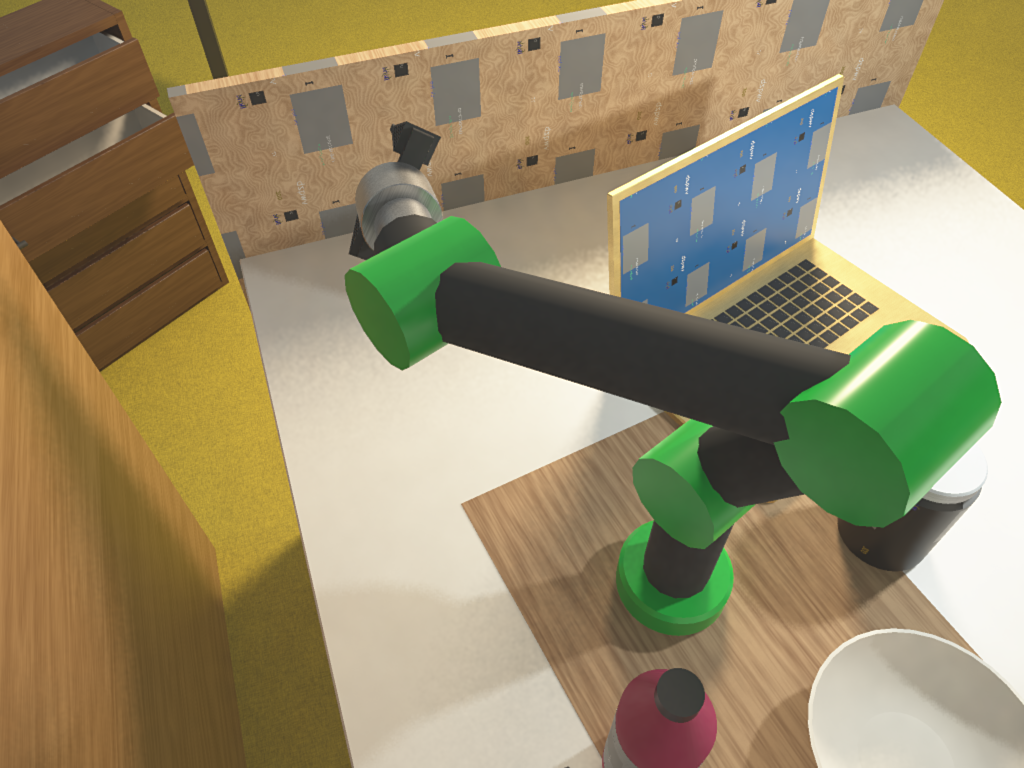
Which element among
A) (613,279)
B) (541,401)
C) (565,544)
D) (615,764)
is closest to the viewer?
(615,764)

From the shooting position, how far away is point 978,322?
94.3cm

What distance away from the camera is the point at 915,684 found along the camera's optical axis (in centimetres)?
66.2

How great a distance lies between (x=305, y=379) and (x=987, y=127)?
2397mm

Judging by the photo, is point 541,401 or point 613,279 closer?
point 613,279

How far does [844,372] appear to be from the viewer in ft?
1.334

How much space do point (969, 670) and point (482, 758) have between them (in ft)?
1.335

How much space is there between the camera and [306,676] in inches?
53.86

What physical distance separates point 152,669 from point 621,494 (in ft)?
2.052

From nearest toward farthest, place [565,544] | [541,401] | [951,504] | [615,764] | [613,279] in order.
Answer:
[615,764], [951,504], [565,544], [613,279], [541,401]

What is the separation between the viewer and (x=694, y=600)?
0.687 metres

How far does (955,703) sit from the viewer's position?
649 mm

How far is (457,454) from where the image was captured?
82.8 cm

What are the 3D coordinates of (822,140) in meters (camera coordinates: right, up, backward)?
(0.364, 0.285, -0.915)

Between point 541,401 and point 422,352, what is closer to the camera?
point 422,352

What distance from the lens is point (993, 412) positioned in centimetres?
40.8

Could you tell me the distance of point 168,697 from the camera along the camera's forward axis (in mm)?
990

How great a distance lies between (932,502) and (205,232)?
167.7 centimetres

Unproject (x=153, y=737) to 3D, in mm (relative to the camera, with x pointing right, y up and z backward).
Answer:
(-412, -406, -897)

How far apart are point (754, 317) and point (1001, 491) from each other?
313 mm

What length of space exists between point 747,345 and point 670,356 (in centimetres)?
4.2

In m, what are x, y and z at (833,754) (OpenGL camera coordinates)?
(0.258, -0.298, -0.627)

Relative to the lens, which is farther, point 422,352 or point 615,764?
point 615,764
